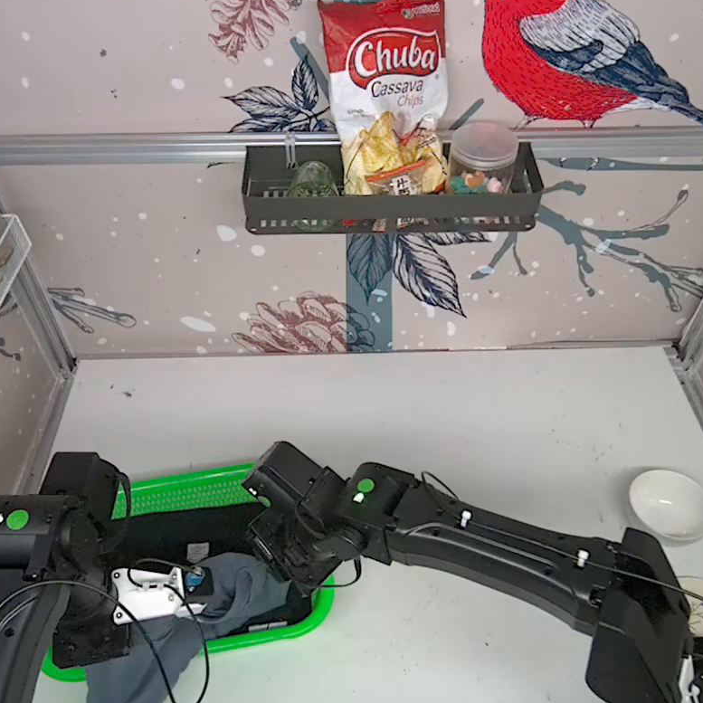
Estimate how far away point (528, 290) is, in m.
1.211
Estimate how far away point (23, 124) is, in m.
0.939
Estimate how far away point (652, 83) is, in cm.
92.0
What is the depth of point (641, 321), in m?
1.255
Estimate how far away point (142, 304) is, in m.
1.196
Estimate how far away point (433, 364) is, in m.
1.243
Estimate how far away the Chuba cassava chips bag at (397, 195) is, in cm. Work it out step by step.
Edges: (346, 196), (448, 194)
True size: about 14.3 cm
Size in the image = sqrt((448 - 346)^2 + (196 - 194)^2) = 102 px
Focal length: about 660 px
Depth = focal length * true size / size in the image = 660 * 14.3 / 102 = 92.5 cm
